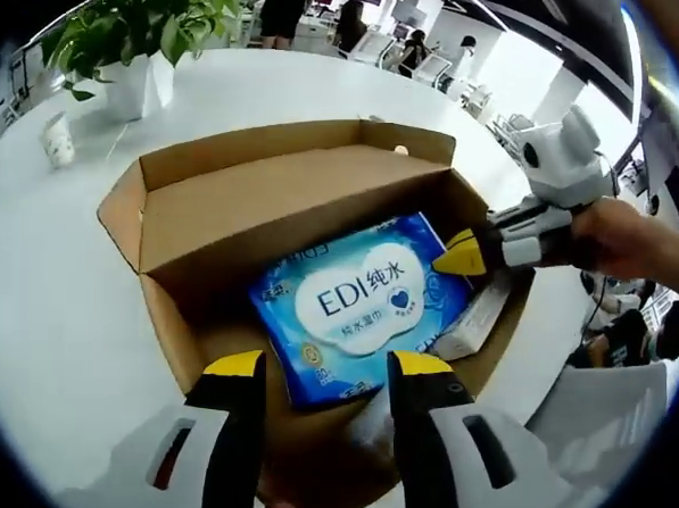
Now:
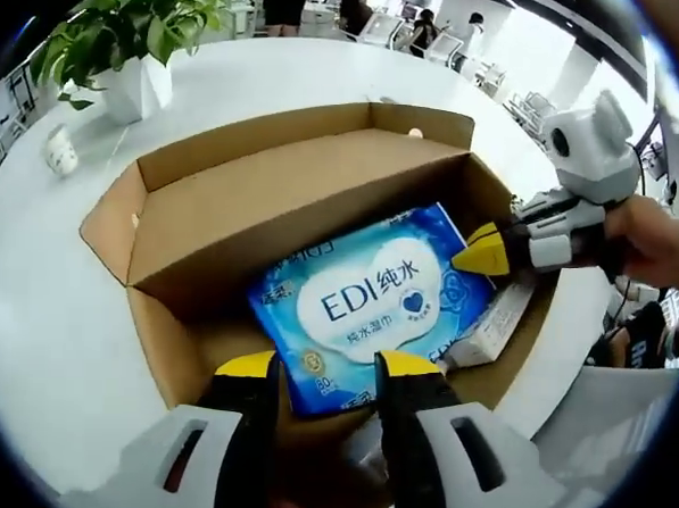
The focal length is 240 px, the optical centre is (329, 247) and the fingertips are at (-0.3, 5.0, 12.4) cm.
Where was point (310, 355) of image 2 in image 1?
[309, 348]
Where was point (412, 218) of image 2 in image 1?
[397, 226]
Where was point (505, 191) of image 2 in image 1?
[482, 202]
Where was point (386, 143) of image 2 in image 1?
[374, 158]
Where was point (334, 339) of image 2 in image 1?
[330, 332]
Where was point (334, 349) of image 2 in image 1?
[330, 342]
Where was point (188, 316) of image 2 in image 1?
[190, 309]
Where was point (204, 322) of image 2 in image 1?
[206, 315]
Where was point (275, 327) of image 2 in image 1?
[275, 322]
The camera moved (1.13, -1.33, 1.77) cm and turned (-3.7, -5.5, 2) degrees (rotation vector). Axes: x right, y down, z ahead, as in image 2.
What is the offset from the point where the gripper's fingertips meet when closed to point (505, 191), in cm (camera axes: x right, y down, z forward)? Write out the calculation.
Match in image 1: (482, 202)
Lens distortion: too large to triangulate
Depth ≈ 17.6 cm
Right of the camera ≈ 16.4 cm
Down from the camera ≈ -5.3 cm
Offset = (right, down, depth) − fingertips = (16.4, -5.3, 17.6) − (-0.3, 5.0, 12.4) = (16.7, -10.3, 5.2) cm
If I closed now, would that point be between the fingertips? no
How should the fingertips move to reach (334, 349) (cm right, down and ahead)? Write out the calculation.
Match in image 1: (330, 342)
Lens distortion: too large to triangulate
Depth ≈ 13.6 cm
Right of the camera ≈ 0.3 cm
Down from the camera ≈ 6.1 cm
Offset = (right, down, depth) − fingertips = (0.3, 6.1, 13.6) − (-0.3, 5.0, 12.4) = (0.6, 1.1, 1.2) cm
If I closed now, would that point be between the fingertips? maybe
